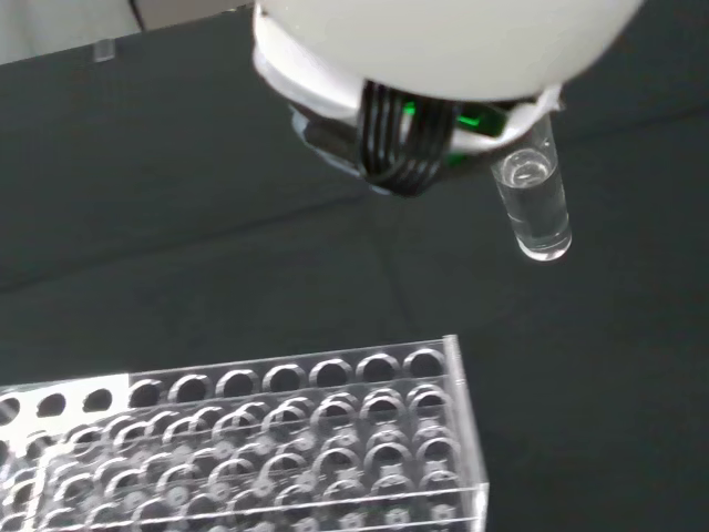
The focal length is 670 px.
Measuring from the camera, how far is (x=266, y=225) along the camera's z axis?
1.675 feet

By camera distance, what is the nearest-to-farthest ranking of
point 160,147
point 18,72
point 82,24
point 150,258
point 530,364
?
point 530,364
point 150,258
point 160,147
point 18,72
point 82,24

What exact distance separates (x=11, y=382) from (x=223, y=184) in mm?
210

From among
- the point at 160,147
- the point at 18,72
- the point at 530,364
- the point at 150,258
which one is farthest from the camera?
the point at 18,72

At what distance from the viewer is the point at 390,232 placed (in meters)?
0.49

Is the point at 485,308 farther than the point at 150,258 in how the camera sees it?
No

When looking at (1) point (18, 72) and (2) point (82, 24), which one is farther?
(2) point (82, 24)

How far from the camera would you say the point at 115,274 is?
49.2 centimetres

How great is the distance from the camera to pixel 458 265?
463 mm

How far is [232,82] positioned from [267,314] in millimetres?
279

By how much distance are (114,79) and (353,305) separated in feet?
1.22

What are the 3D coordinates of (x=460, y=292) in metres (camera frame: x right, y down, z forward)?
(0.068, 0.017, 0.448)

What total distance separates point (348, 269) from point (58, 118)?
0.34 meters

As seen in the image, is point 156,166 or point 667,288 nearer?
point 667,288

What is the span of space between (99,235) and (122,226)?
1.8 cm

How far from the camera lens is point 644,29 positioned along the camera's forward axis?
2.004 ft

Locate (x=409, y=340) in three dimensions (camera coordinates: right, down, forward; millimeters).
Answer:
(33, 47, 427)

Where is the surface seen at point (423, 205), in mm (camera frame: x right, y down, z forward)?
(49, -46, 503)

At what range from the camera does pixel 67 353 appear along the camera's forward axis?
0.45m

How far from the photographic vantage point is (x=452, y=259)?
46.6 centimetres

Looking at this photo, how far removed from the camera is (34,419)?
0.40 metres

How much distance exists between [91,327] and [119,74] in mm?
306

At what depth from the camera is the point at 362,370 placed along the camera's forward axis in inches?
16.33
